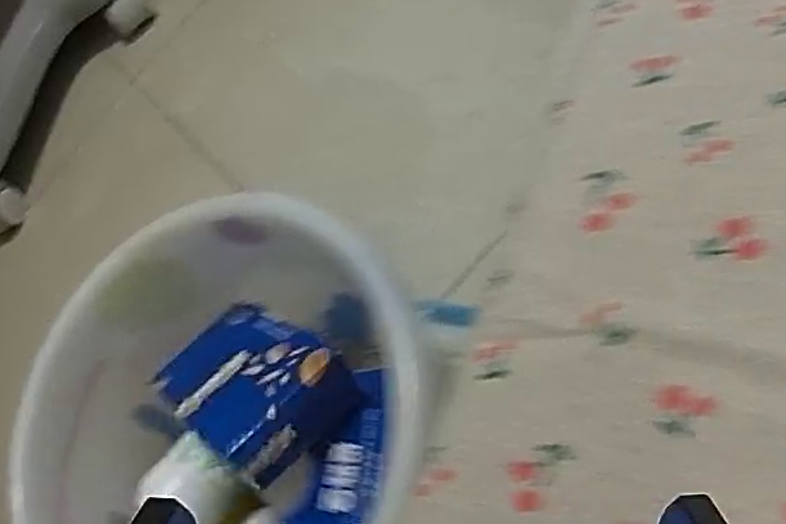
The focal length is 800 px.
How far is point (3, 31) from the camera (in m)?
0.976
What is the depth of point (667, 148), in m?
0.215
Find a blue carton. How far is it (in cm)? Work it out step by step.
Location: (256, 384)
Endpoints: (205, 443), (314, 334)
Span in the image = sqrt((314 - 205)**2 + (443 - 334)**2) = 154 px
Real span ~ 6.0 cm
Depth = focal length * real span / span in the image = 800 * 6.0 / 154 = 31.2 cm
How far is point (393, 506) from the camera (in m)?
0.219
